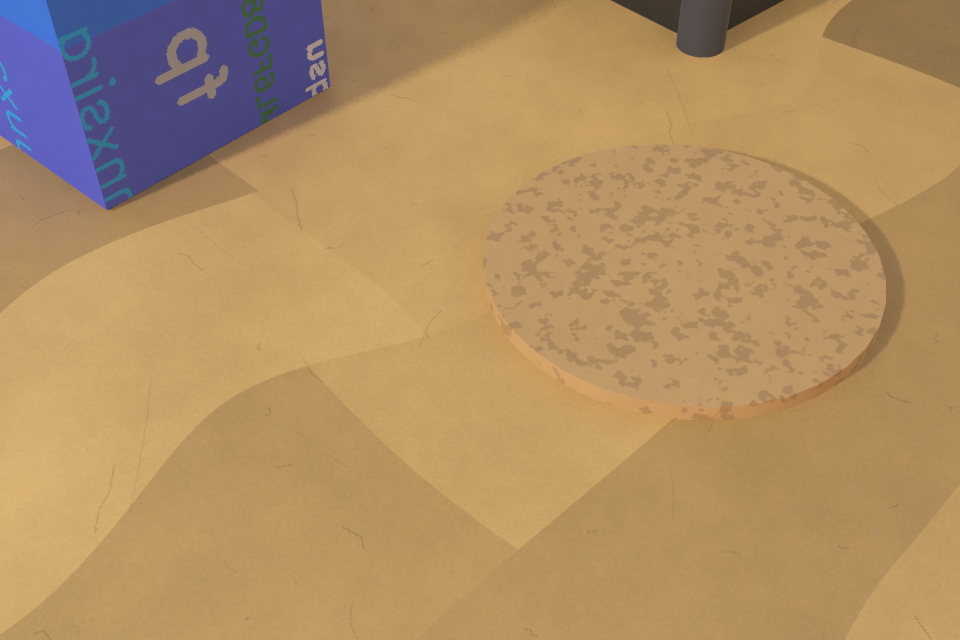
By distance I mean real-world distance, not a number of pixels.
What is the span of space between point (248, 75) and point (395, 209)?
5.4cm

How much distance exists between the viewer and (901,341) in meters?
0.246

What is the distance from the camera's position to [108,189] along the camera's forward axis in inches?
10.87

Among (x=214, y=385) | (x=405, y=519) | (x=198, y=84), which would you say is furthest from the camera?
(x=198, y=84)

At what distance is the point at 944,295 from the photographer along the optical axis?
25.7 centimetres

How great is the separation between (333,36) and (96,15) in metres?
0.099

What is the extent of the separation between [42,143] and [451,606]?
0.535 ft

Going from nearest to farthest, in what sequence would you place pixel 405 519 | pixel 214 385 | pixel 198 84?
pixel 405 519 → pixel 214 385 → pixel 198 84

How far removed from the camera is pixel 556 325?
0.802 feet

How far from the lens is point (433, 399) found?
0.770 ft

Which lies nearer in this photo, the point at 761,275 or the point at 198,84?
the point at 761,275

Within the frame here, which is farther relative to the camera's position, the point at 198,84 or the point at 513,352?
the point at 198,84

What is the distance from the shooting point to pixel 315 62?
1.015 feet

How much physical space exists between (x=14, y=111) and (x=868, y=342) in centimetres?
21.0

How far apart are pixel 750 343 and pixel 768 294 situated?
0.054 feet

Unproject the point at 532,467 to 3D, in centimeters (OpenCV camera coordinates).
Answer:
(1.0, 2.8, 22.2)

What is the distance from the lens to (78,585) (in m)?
0.203

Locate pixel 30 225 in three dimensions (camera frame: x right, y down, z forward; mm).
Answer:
(-108, -23, 276)

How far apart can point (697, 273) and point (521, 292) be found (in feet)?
0.131

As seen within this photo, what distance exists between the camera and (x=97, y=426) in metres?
0.230

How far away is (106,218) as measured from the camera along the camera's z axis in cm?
27.8

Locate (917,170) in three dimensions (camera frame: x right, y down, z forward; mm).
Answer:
(111, -38, 290)

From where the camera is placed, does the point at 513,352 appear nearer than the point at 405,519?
No
